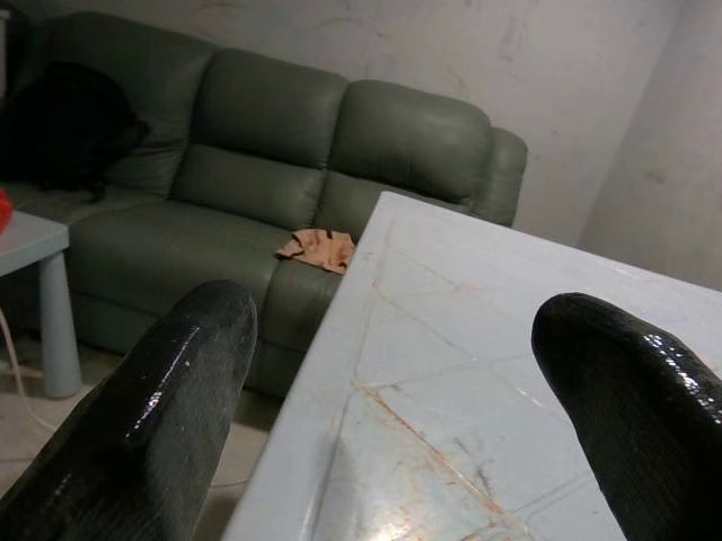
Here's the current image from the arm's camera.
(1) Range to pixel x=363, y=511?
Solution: That's 21 centimetres.
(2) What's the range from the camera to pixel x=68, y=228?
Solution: Estimated at 95 centimetres.
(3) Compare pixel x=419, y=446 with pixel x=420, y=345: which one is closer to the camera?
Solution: Going with pixel x=419, y=446.
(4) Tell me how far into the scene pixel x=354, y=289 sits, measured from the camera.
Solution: The depth is 42 centimetres.
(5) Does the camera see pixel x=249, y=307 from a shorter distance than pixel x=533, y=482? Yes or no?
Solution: yes
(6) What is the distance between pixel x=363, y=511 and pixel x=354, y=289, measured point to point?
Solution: They're about 23 centimetres apart.
